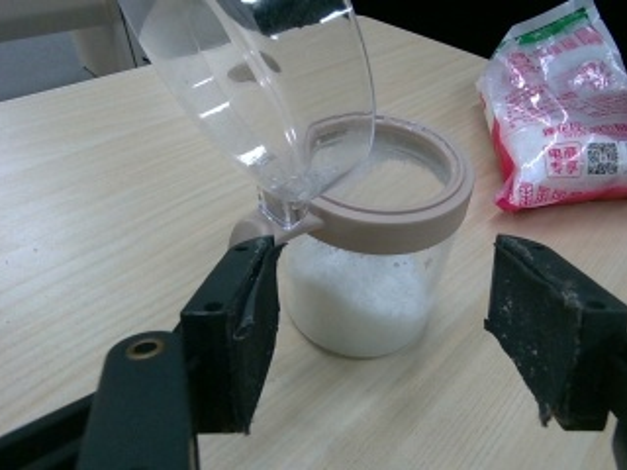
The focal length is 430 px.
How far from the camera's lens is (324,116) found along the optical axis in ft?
0.34

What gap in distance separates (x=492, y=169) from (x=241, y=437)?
0.874 ft

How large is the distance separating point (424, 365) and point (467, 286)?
6.1 centimetres

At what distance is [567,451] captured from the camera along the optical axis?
0.17m

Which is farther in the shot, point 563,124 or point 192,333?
point 563,124

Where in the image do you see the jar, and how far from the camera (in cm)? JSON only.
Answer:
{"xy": [369, 294], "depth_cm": 17.4}

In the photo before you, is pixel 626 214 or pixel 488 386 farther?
pixel 626 214

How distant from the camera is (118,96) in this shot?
15.81 inches

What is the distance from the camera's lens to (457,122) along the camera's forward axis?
1.257ft

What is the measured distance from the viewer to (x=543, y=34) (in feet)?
1.19

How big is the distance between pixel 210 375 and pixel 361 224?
8.4 cm

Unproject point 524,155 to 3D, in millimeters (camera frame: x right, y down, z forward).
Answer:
(145, -55, 279)

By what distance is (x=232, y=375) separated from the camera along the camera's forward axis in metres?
0.07

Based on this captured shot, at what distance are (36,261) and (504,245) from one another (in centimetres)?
25.5

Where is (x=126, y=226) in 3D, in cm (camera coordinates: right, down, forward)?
(-11.5, -0.5, 27.5)

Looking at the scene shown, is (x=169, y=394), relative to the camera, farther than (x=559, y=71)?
No

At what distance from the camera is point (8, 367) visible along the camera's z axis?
0.677 ft

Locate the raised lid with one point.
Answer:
[261,89]

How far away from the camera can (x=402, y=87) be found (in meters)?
0.43
